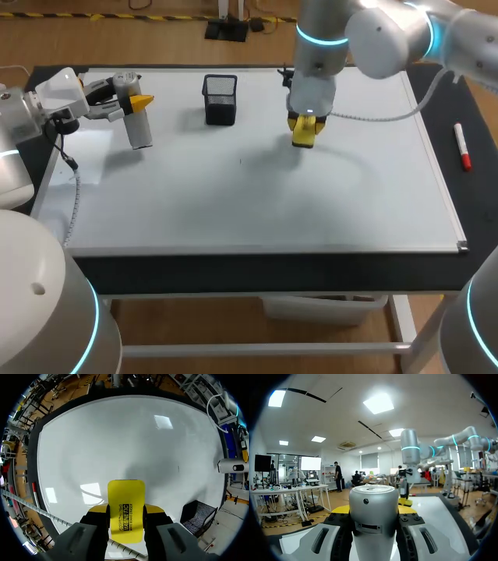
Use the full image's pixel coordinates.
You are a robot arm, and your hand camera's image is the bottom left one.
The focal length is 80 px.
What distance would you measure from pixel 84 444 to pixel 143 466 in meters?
0.148

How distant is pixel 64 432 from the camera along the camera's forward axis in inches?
6.59

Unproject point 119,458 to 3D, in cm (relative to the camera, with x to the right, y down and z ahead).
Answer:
(-1.5, -2.4, 17.6)

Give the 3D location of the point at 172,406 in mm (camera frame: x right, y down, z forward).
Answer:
(157, -214, 182)

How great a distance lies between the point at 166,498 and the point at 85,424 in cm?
28.4

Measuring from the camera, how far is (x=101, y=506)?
89mm

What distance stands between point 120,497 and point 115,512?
0.021 metres

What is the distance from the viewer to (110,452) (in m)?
0.175

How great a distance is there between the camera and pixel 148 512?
0.077 m

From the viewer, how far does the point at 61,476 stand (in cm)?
16.9

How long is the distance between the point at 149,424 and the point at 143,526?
21.3 cm

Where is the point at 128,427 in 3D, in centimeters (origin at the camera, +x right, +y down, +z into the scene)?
(0.5, -9.9, 17.6)

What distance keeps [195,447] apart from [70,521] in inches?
18.03

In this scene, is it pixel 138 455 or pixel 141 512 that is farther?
pixel 138 455

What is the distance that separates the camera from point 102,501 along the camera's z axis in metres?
0.175

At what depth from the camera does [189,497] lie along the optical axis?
0.187 meters

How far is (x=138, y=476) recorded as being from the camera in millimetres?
179

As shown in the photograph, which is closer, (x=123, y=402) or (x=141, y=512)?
(x=141, y=512)

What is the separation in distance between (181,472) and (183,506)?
10.7 centimetres

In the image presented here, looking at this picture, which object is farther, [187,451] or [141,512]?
[187,451]

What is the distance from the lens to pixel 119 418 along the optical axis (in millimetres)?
175
